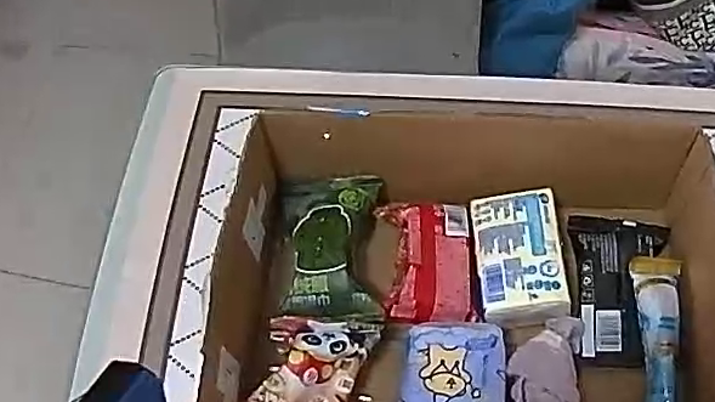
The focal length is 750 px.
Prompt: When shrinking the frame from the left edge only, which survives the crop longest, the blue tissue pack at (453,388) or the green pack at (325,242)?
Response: The blue tissue pack.

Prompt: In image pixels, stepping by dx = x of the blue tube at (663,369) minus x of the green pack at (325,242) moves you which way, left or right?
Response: Right.

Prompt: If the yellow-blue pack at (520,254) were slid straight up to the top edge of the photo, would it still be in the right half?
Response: Yes.

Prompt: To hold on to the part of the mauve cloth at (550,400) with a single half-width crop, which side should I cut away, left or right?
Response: Left.

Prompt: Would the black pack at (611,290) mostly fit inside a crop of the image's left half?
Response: No.

